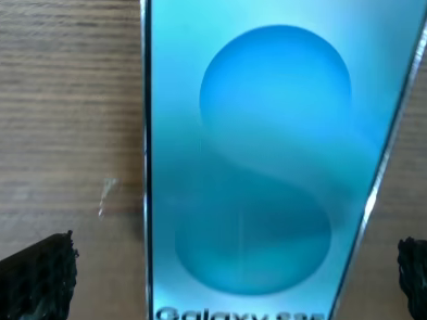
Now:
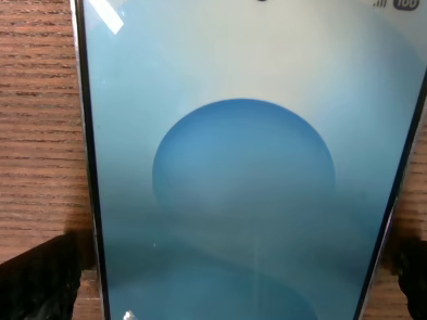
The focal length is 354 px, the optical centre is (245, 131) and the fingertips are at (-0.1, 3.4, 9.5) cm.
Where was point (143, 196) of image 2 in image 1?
[193, 112]
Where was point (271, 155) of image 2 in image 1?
[302, 75]
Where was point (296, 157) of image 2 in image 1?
[321, 78]
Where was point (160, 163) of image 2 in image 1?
[207, 83]
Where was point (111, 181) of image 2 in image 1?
[164, 99]
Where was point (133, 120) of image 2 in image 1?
[188, 43]
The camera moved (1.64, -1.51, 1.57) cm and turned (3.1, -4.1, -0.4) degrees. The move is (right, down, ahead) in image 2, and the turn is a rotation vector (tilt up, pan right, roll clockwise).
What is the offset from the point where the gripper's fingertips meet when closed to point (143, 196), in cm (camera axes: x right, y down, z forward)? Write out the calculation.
In image 1: (193, 112)
Lens distortion: small
With the camera's turn undone = (193, 112) rotated by (-3.1, 4.1, 0.4) degrees = (219, 131)
Parallax in x = 219 − 143 = 76 px
Pixels from centre = 219 − 245 = -26 px
Depth = (focal length × move right − pixels from centre × move ahead) / parallax = (354 × 1.64 − (-26) × 1.57) / 76 = (580.56 − (-40.82)) / 76 = 621.38 / 76 = 8.2 cm
Right of the camera = (x − centre x) × depth / focal length = (143 − 245) × 8.2 / 354 = -2.4 cm
Down from the camera = (y − centre y) × depth / focal length = (196 − 131) × 8.2 / 354 = 1.5 cm
From the fingertips = (right, down, depth) − fingertips = (-2.4, 1.5, 8.2) − (-0.1, 3.4, 9.5) = (-2.3, -1.9, -1.3) cm
Would the fingertips close on that exact spot? no
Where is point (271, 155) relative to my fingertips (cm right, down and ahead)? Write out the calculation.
In image 1: (302, 75)
Lens distortion: small
With the camera's turn undone = (302, 75) rotated by (-3.1, 4.1, 0.4) degrees = (328, 94)
Parallax in y = 94 − 155 = -61 px
Pixels from centre = 94 − 131 = -37 px
Depth = (focal length × move down − pixels from centre × move ahead) / parallax = (354 × (-1.51) − (-37) × 1.57) / (-61) = (-534.54 − (-58.09)) / (-61) = -476.45 / (-61) = 7.8 cm
Right of the camera = (x − centre x) × depth / focal length = (271 − 245) × 7.8 / 354 = 0.6 cm
Down from the camera = (y − centre y) × depth / focal length = (155 − 131) × 7.8 / 354 = 0.5 cm
From the fingertips = (right, down, depth) − fingertips = (0.6, 0.5, 7.8) − (-0.1, 3.4, 9.5) = (0.7, -2.9, -1.7) cm
Would the fingertips close on that exact spot? no
